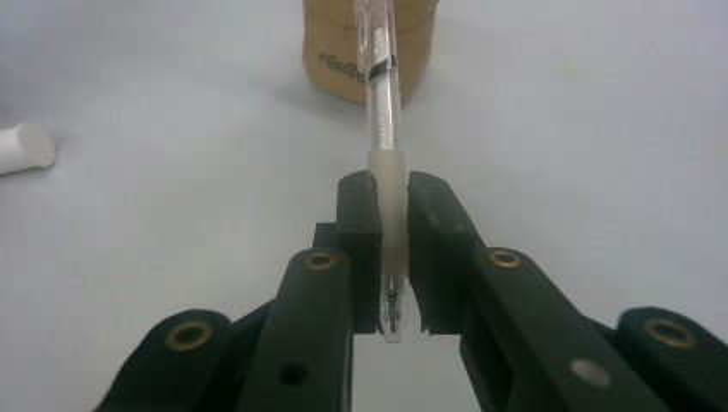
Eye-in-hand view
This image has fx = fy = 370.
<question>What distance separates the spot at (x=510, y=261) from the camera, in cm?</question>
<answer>7.3 centimeters from the camera.</answer>
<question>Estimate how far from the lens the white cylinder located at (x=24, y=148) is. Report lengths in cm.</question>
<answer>It's about 21.2 centimeters away.</answer>
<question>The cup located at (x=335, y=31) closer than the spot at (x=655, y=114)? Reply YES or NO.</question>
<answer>YES</answer>
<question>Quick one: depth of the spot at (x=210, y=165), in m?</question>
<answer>Depth: 0.227 meters.</answer>
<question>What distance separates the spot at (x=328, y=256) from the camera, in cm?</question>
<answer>That's 7.6 centimeters.</answer>
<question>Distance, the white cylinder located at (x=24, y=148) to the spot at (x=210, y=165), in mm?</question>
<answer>Estimated: 102 millimeters.</answer>
